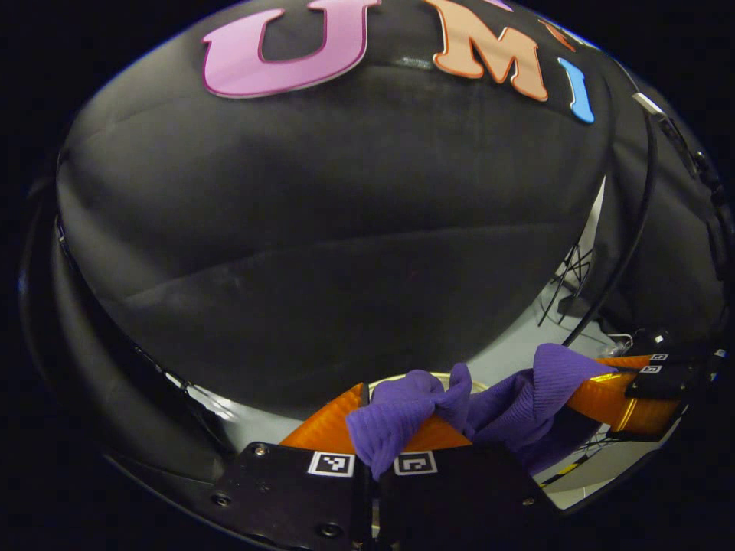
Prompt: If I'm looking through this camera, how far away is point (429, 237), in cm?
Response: 42.2 cm or so.

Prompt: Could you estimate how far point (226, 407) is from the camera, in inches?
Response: I'd say 29.5 in.

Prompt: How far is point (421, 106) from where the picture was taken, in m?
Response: Point (421, 106) sits about 0.278 m away.

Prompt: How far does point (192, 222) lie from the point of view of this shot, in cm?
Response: It's about 29.4 cm away.

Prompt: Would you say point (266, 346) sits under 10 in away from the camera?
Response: No

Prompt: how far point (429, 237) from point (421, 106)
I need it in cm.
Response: Best guess: 25.8 cm.

